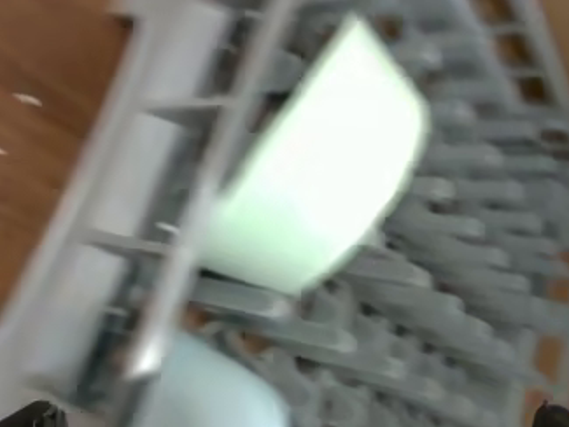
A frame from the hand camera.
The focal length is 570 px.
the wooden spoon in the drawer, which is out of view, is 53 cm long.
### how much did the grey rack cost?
can't tell from the photo

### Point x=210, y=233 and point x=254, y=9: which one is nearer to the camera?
point x=210, y=233

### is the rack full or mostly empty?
mostly empty

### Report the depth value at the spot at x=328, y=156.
0.18 m

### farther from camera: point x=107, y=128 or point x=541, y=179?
point x=541, y=179

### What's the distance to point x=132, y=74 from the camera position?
0.23 m

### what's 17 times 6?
102

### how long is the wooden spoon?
53 cm

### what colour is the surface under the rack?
it's a brown, wood-like colour.

